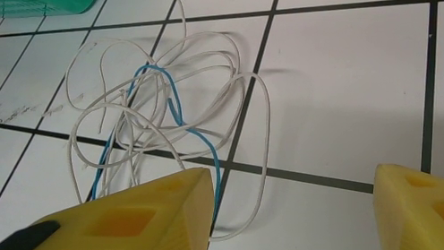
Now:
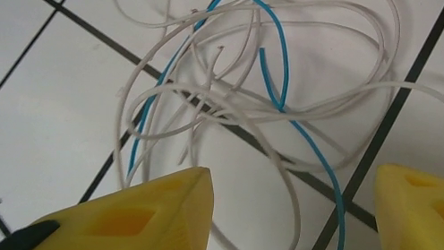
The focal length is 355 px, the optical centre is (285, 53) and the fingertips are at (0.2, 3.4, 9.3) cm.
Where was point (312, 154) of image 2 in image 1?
[204, 145]
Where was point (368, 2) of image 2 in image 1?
[222, 47]
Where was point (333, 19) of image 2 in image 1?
[206, 64]
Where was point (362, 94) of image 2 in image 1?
[227, 94]
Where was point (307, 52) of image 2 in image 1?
[196, 89]
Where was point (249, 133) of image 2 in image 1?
[167, 151]
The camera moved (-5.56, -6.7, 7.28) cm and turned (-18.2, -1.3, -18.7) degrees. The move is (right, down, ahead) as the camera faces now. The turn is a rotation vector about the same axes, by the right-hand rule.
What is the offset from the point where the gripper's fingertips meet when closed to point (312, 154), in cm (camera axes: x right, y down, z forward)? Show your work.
Match in image 1: (204, 145)
Lens distortion: small
Without the rotation = (204, 145) rotated by (18.2, 1.3, 18.7) degrees = (207, 3)
Disparity in y = 3 − 154 = -151 px
Pixels from centre = 3 − 53 = -50 px
Depth = (focal length × move down − pixels from centre × move ahead) ÷ disparity = (355 × (-6.7) − (-50) × 7.28) ÷ (-151) = (-2378.5 − (-364)) ÷ (-151) = -2014.5 ÷ (-151) = 13.3 cm
Right of the camera = (x − centre x) × depth ÷ focal length = (312 − 285) × 13.3 ÷ 355 = 1.0 cm
Down from the camera = (y − centre y) × depth ÷ focal length = (154 − 53) × 13.3 ÷ 355 = 3.8 cm
Offset = (right, down, depth) − fingertips = (1.0, 3.8, 13.3) − (0.2, 3.4, 9.3) = (0.8, 0.4, 4.0) cm
Between the fingers? no
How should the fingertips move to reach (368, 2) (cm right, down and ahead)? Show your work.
Match in image 1: (222, 47)
Lens distortion: small
Without the rotation = (222, 47) rotated by (18.2, 1.3, 18.7) degrees = (251, -89)
Disparity in x = 251 − 368 = -117 px
Pixels from centre = 251 − 285 = -34 px
Depth = (focal length × move right − pixels from centre × move ahead) ÷ disparity = (355 × (-5.56) − (-34) × 7.28) ÷ (-117) = (-1973.8 − (-247.52)) ÷ (-117) = -1726.28 ÷ (-117) = 14.8 cm
Right of the camera = (x − centre x) × depth ÷ focal length = (368 − 285) × 14.8 ÷ 355 = 3.5 cm
Down from the camera = (y − centre y) × depth ÷ focal length = (2 − 53) × 14.8 ÷ 355 = -2.1 cm
Offset = (right, down, depth) − fingertips = (3.5, -2.1, 14.8) − (0.2, 3.4, 9.3) = (3.3, -5.5, 5.5) cm
Between the fingers? no
